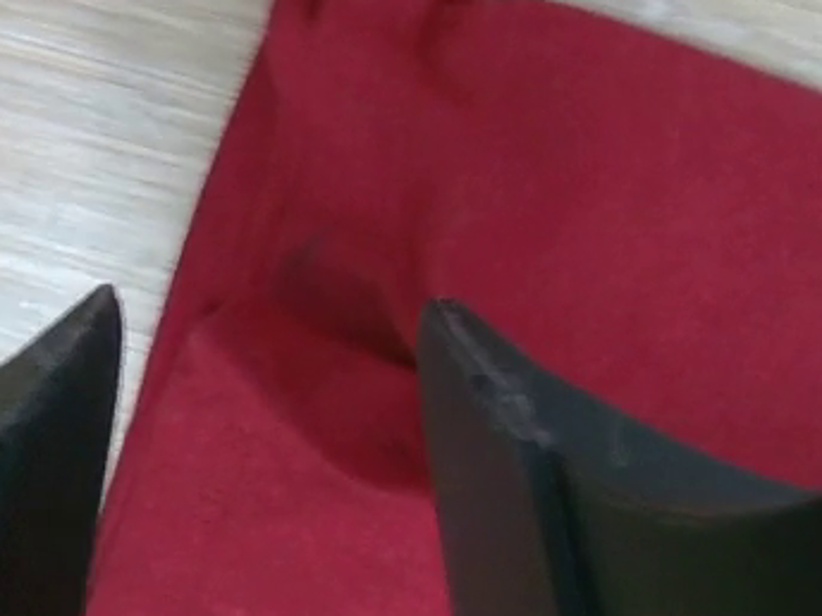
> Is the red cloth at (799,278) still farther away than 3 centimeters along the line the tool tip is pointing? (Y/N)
Y.
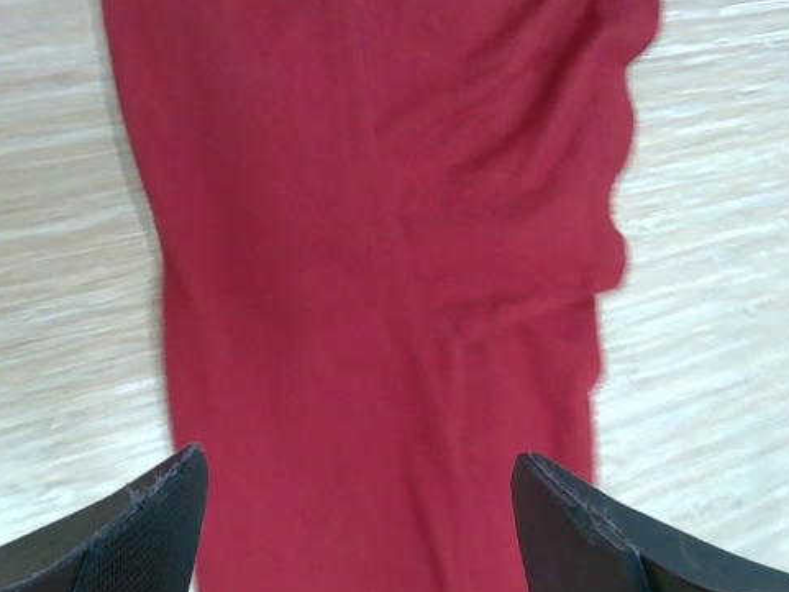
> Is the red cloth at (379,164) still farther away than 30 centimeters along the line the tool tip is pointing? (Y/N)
N.
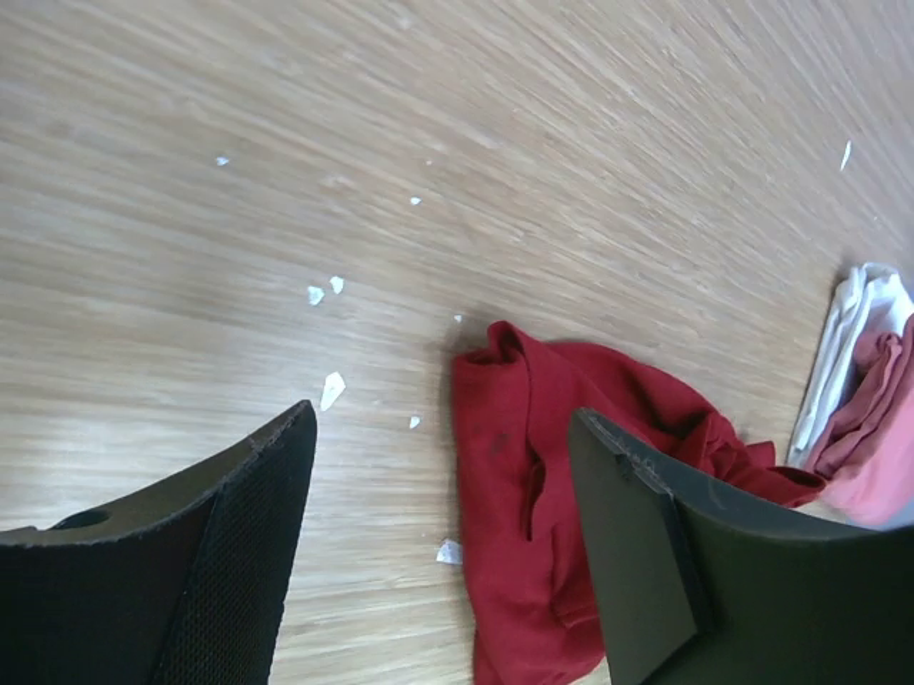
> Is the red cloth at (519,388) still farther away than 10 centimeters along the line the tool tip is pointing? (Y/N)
N.
